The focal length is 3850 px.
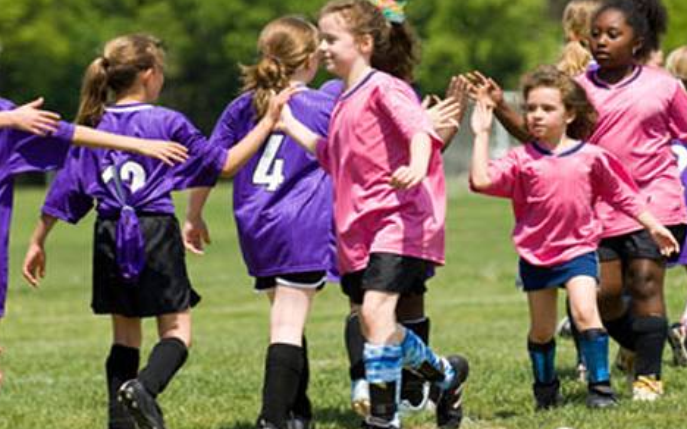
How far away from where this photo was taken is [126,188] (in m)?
16.2

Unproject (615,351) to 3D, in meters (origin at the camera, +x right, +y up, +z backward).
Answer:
(1.69, -0.85, -23.84)

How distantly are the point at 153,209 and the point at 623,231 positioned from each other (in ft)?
9.21

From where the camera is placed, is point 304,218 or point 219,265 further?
point 219,265

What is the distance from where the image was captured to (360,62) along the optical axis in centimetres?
1581

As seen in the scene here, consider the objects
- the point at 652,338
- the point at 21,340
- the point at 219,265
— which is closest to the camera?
the point at 652,338

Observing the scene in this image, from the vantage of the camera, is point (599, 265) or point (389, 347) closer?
point (389, 347)

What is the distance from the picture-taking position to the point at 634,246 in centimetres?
1813

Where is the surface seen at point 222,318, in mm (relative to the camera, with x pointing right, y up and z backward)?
(-1097, -937, -34890)

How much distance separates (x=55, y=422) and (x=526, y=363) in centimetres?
461

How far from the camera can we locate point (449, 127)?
16.0m

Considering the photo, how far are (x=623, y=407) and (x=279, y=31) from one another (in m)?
2.23

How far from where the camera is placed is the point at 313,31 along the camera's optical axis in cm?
1705

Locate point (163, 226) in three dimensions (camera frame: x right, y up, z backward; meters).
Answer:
(-0.76, -0.05, -16.27)

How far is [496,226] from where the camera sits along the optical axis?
64103mm

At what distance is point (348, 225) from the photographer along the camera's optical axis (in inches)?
610

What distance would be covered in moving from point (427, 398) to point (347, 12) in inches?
97.2

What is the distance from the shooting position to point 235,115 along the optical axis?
17130 millimetres

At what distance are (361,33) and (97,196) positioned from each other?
143 centimetres

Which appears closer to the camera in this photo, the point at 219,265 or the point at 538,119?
the point at 538,119

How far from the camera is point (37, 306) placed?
38598 millimetres

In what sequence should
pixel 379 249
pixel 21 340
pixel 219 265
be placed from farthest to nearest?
pixel 219 265 → pixel 21 340 → pixel 379 249

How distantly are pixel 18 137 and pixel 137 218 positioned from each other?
0.71 metres
